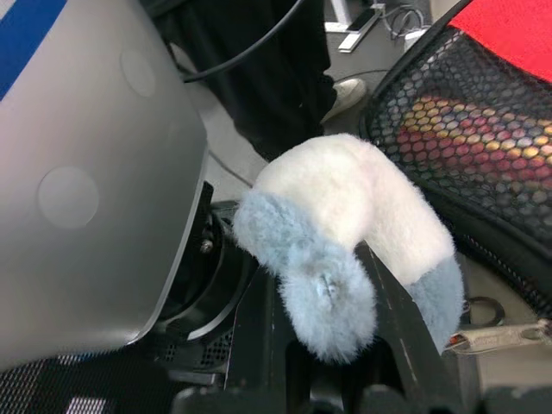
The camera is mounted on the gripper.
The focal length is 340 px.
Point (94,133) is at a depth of 10.5cm.
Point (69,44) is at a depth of 10.1cm.
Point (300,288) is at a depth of 6.3cm.
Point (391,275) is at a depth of 7.3cm.
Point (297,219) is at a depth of 7.1cm.
